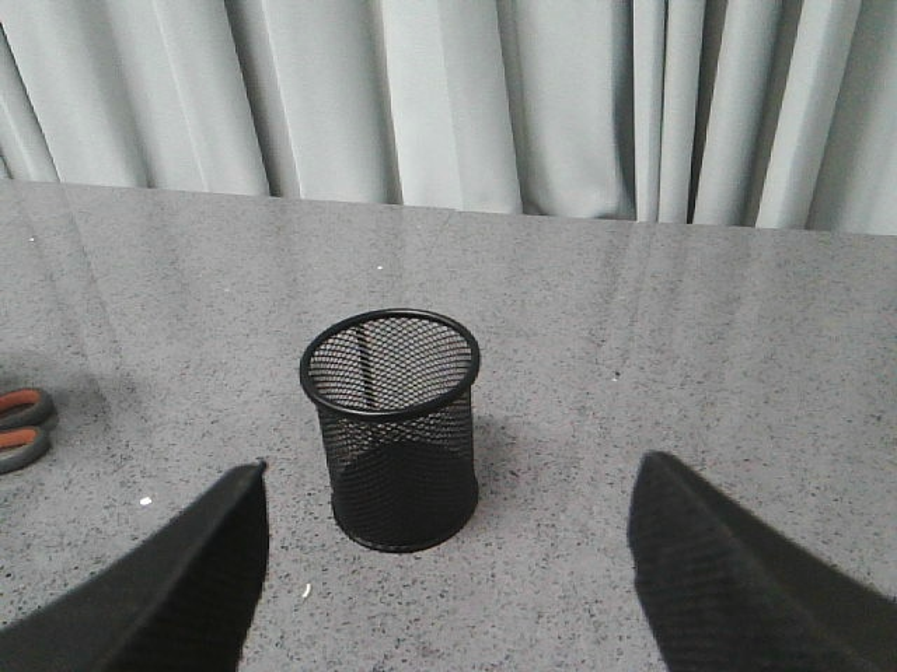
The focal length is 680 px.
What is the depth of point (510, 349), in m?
0.502
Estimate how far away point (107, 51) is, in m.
0.726
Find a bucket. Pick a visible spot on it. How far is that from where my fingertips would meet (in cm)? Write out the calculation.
Where the fingertips would meet: at (458, 507), depth ≈ 11.7 cm
Bucket: at (393, 427), depth ≈ 30.9 cm
Forward = object depth − fingertip depth = 30.9 − 11.7 = 19.2 cm
Right of the fingertips ≈ -2.8 cm
Down from the fingertips ≈ 1.6 cm
Distance = √(forward² + right² + down²) = √(19.2² + (-2.8)² + 1.6²) = 19.5 cm
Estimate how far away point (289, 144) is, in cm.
73.0
